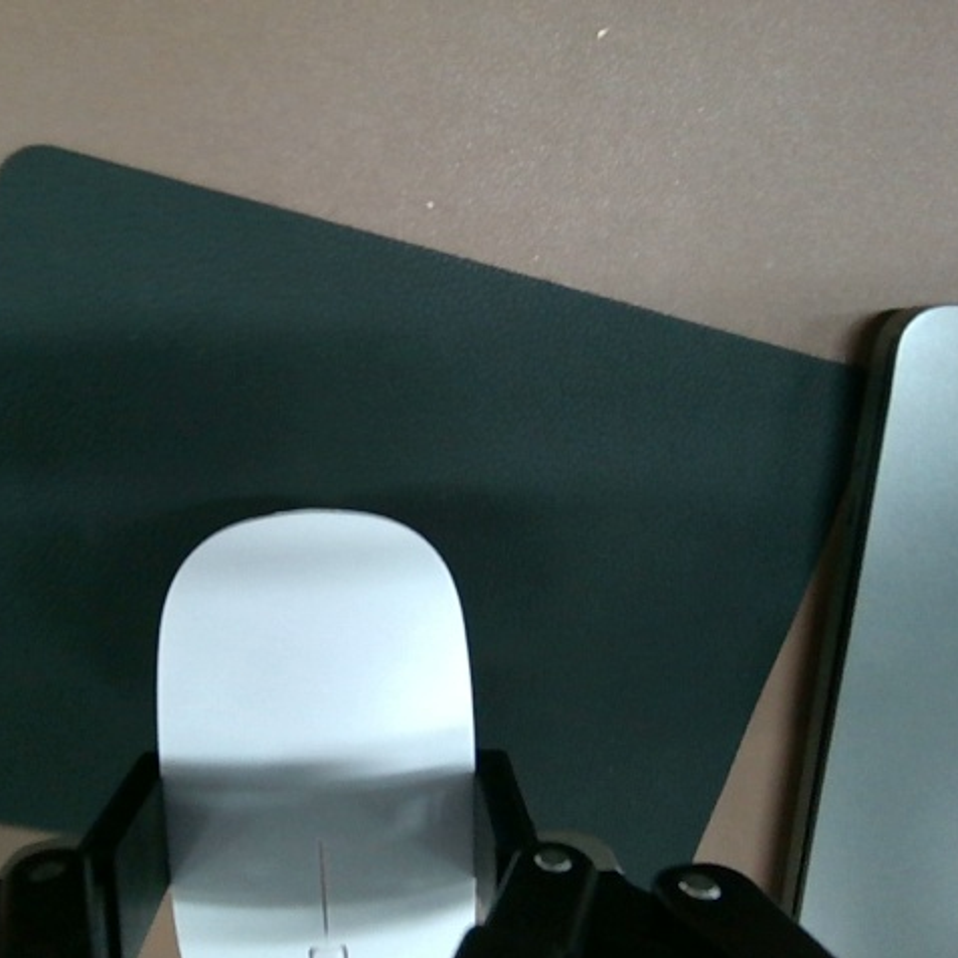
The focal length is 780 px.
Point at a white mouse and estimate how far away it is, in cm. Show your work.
Position in the image: (316, 729)
Edge pixels: (160, 738), (473, 738)
Apparent size = 473 - 160 = 313 px
Physical size ≈ 5.9 cm
Distance from the camera = focal length * physical size / apparent size = 780 * 5.9 / 313 = 14.7 cm
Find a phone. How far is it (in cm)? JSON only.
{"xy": [902, 830], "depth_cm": 21.4}
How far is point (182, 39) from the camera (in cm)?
15.5
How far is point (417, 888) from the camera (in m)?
0.151
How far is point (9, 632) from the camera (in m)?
0.185
